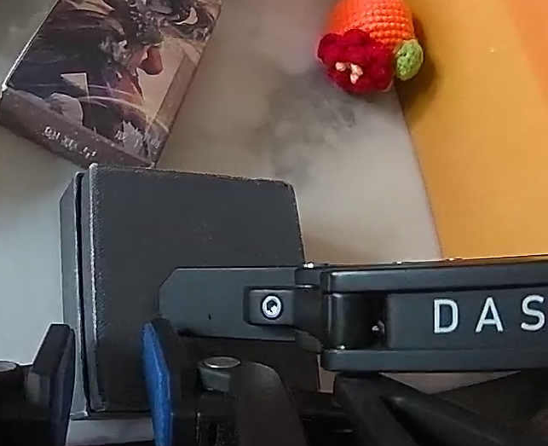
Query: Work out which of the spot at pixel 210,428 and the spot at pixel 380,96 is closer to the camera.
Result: the spot at pixel 210,428
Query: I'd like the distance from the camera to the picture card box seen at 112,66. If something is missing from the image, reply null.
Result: roughly 20.5 cm
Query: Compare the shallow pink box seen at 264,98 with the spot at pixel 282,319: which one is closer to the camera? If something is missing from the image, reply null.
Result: null
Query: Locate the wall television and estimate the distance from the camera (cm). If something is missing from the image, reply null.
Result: null
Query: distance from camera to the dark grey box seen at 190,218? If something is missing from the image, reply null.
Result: roughly 18.1 cm
